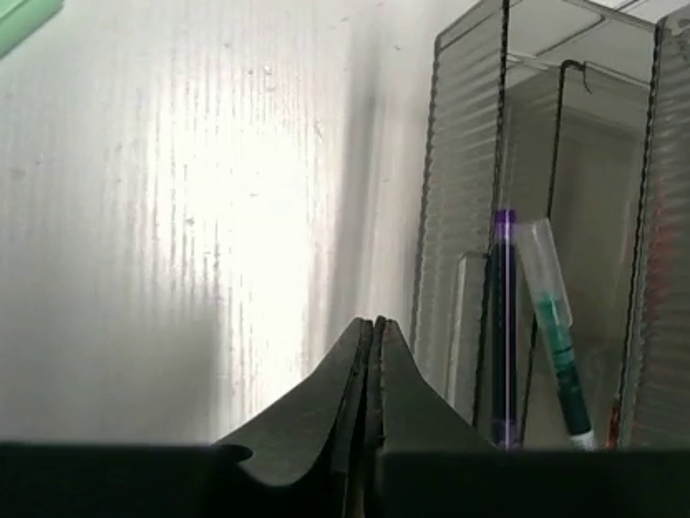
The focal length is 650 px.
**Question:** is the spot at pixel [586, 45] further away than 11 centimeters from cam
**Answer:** Yes.

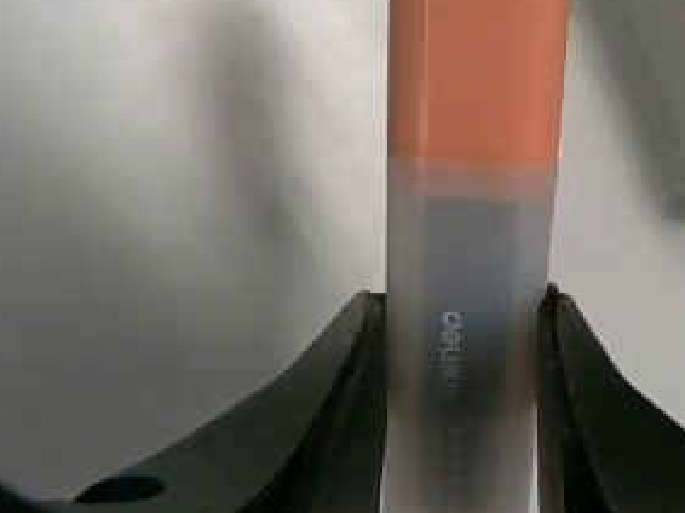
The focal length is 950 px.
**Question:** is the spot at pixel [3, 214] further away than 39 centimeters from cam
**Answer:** No.

